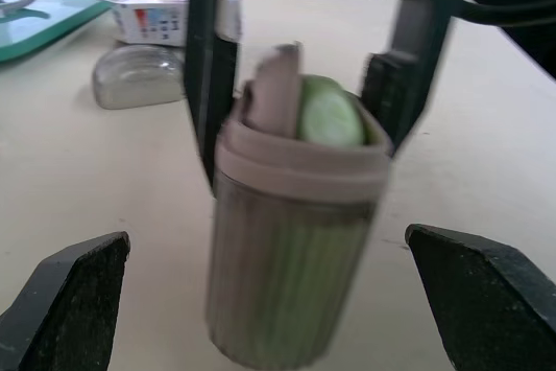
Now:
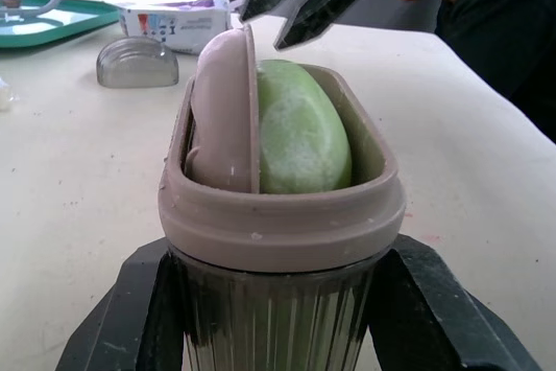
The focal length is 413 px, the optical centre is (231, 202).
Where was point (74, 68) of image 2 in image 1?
[66, 84]
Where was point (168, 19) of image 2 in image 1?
[169, 13]
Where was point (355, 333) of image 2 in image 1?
on the gripper
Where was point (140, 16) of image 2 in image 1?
[137, 11]
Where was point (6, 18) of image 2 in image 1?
out of view
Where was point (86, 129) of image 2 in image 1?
[87, 179]
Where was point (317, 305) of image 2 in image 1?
on the gripper
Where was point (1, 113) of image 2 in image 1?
out of view
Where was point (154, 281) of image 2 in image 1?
on the gripper
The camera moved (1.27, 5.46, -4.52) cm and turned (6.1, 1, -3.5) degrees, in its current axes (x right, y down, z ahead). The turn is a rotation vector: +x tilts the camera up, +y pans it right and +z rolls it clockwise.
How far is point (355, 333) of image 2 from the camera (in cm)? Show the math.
In image 1: it moves with the camera, so can't triangulate
Depth by eye ~ 8.0 cm
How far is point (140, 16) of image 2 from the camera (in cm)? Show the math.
In image 1: (137, 11)
Lens distortion: small
Corrected for the turn = (137, 11) rotated by (-6.1, -1, 3.5) degrees = (144, 56)
Parallax in y = 56 - 16 = 40 px
Pixels from centre = 56 - 202 = -146 px
Depth = (focal length * move down - pixels from centre * move ahead) / parallax = (413 * 5.46 - (-146) * (-4.52)) / 40 = (2254.98 - 659.92) / 40 = 1595.06 / 40 = 39.9 cm
